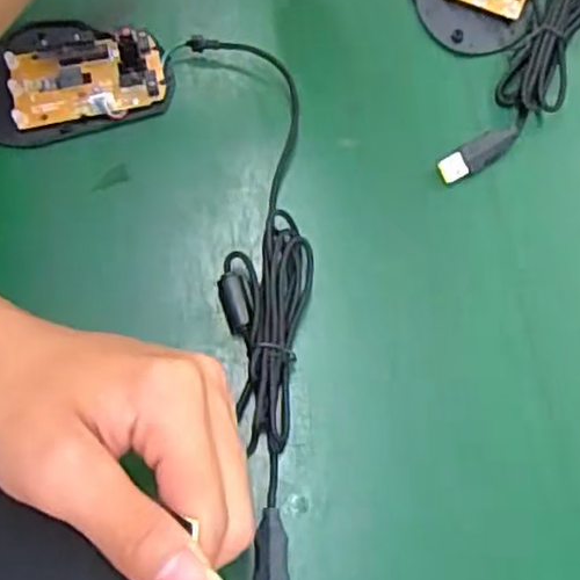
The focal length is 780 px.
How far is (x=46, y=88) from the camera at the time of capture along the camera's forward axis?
16.10 inches

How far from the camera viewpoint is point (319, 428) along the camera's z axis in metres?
0.37

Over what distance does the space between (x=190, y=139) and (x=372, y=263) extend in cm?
11.7

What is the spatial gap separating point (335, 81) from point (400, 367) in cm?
16.1

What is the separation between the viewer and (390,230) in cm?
40.7

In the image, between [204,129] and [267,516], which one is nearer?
[267,516]

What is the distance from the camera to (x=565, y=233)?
1.365 feet

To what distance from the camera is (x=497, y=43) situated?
441 millimetres

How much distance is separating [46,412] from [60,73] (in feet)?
0.78

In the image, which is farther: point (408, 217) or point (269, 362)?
point (408, 217)

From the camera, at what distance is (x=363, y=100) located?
427 mm

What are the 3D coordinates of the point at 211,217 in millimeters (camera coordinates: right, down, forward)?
(-40, -37, 400)

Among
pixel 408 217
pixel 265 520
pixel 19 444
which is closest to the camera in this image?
pixel 19 444

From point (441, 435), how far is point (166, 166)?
0.19 m

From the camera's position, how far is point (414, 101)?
0.43 m

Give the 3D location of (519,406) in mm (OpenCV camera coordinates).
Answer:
(110, 56, 384)

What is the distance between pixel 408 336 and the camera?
391 millimetres

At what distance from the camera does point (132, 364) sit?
247 mm

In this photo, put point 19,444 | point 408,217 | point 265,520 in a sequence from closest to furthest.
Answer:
point 19,444 < point 265,520 < point 408,217

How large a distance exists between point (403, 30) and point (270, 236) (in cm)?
15.8

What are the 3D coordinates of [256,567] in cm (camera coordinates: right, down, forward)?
(-1.4, 11.9, 33.8)

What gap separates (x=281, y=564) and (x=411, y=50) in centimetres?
28.1

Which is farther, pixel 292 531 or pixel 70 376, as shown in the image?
pixel 292 531
